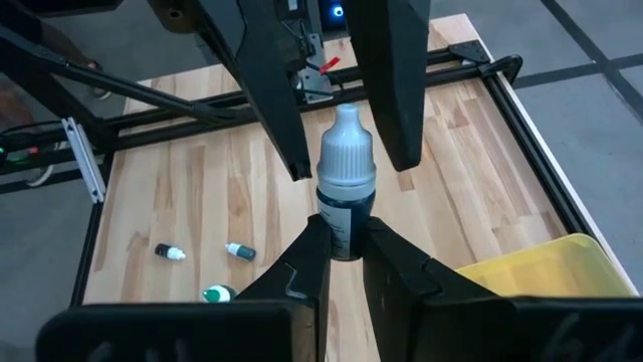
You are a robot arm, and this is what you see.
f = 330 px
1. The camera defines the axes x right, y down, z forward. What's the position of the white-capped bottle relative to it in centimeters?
(0.8, -0.3, 8.9)
